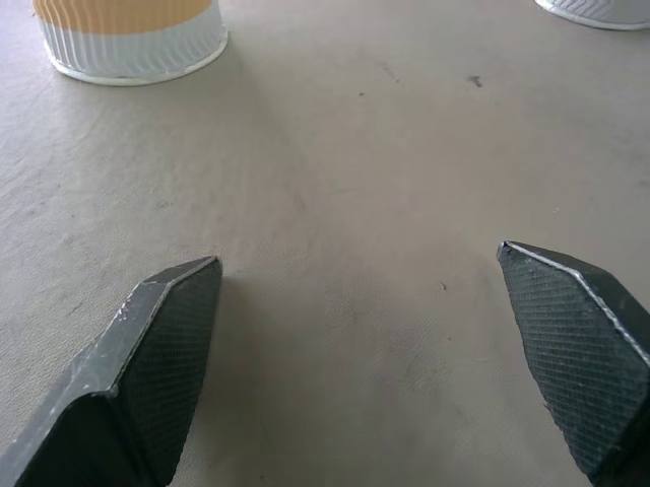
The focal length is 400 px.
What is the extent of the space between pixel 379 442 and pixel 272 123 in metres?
0.108

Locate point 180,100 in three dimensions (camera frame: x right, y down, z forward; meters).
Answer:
(-0.053, -0.053, 0.148)

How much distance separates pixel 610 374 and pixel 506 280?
0.107ft

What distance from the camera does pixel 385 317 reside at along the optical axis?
0.337ft

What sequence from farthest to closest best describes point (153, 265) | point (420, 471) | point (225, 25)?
point (225, 25) > point (153, 265) > point (420, 471)

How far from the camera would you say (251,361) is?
94 mm

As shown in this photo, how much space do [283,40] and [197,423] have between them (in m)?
0.163

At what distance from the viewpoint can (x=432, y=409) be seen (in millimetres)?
91

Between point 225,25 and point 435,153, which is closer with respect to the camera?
point 435,153

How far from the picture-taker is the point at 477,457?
86 millimetres

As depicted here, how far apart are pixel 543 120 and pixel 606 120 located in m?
0.027

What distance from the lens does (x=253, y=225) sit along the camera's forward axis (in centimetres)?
11.6

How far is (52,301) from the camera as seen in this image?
0.097 metres

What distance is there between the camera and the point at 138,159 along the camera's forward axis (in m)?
0.128

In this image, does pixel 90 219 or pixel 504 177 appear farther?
pixel 504 177

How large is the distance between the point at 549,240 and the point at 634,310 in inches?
2.33

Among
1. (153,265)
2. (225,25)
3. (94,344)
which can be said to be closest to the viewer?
(94,344)

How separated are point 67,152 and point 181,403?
9.9cm

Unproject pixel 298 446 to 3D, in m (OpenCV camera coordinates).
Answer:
(-0.006, 0.043, 0.084)

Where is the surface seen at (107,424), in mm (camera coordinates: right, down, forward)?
(-31, 26, 58)

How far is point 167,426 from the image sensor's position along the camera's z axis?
68mm

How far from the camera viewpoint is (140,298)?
70 mm
